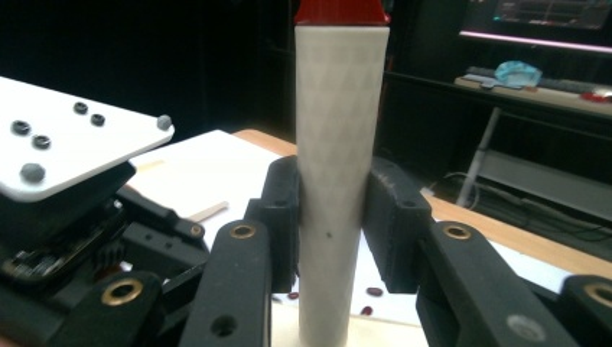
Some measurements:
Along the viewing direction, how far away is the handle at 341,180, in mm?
The handle at 341,180 sits about 88 millimeters away.

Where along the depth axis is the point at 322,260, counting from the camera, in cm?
10 centimeters from the camera.

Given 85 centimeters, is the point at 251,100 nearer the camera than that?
no

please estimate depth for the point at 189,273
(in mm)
The depth is 72 millimeters.

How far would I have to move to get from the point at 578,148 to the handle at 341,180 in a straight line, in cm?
176 centimeters or so.

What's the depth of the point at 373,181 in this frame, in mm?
The point at 373,181 sits about 91 millimeters away.

